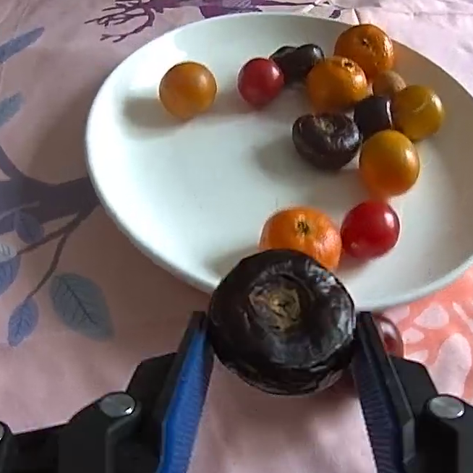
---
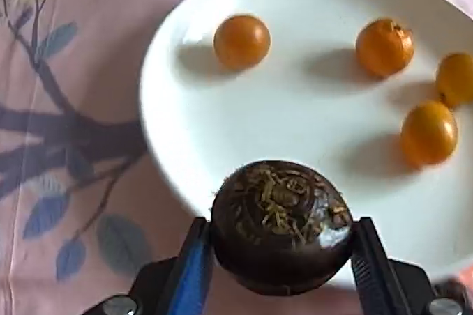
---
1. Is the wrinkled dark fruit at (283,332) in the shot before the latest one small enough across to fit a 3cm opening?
No.
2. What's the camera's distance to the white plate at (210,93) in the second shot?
From the look of it, the white plate at (210,93) in the second shot is 27.1cm from the camera.
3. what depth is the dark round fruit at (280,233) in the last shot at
The distance between the camera and the dark round fruit at (280,233) in the last shot comes out to 10.7cm.
